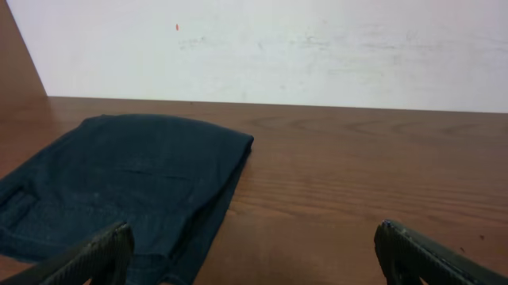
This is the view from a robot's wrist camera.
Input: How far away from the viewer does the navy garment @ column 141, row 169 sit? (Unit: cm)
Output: 31.7cm.
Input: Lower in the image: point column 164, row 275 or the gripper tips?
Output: Point column 164, row 275.
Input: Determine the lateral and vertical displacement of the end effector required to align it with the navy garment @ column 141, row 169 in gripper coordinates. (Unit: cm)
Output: Left 14.2cm, then down 9.7cm.
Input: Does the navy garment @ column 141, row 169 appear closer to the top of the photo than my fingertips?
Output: Yes.
